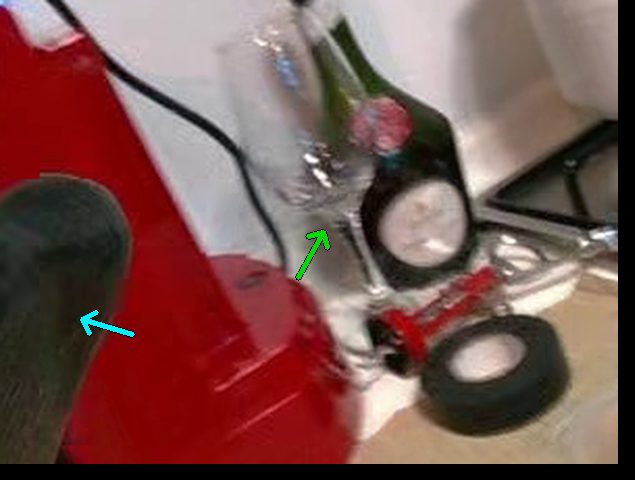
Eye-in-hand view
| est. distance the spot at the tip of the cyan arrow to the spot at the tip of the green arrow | 45.8 centimetres. |
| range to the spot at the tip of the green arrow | 54.6 centimetres. |
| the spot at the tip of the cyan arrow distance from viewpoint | 8.9 centimetres. |
